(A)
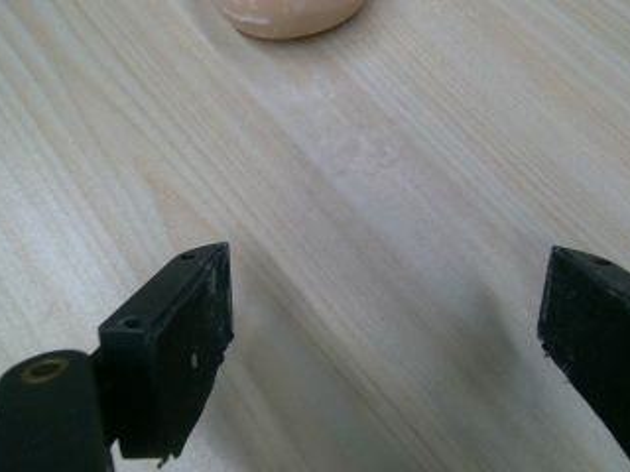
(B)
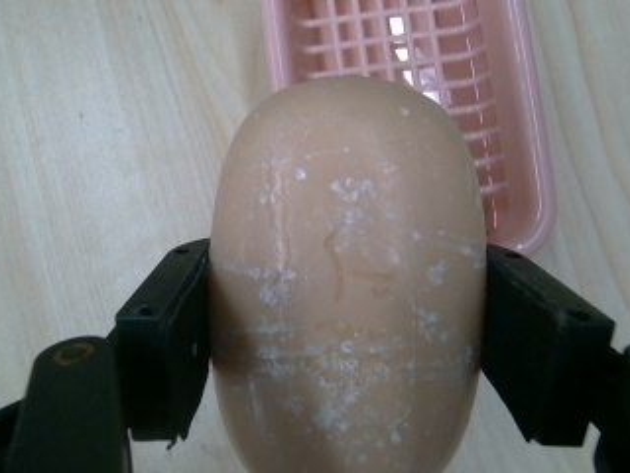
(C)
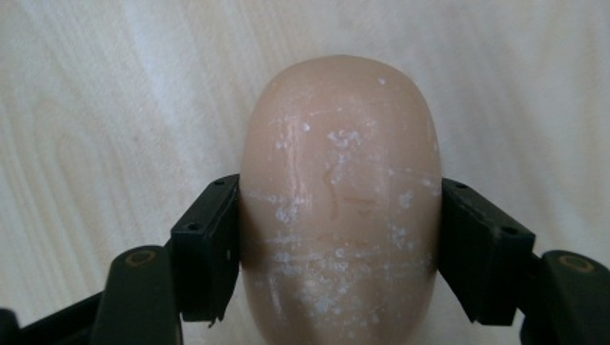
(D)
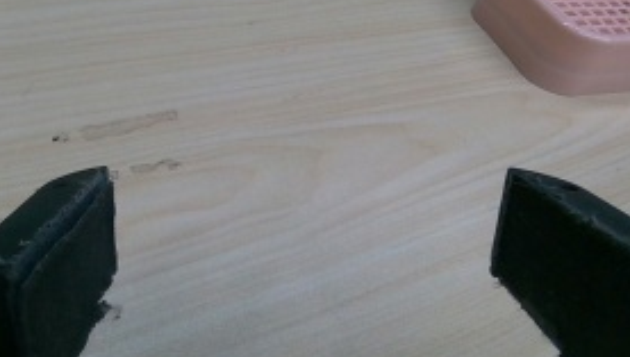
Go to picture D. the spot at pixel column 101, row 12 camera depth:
9.1 in
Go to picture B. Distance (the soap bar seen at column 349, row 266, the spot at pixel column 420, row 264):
0.4 in
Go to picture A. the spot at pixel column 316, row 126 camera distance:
5.1 in
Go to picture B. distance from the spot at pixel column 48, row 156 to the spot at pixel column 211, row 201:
2.6 in
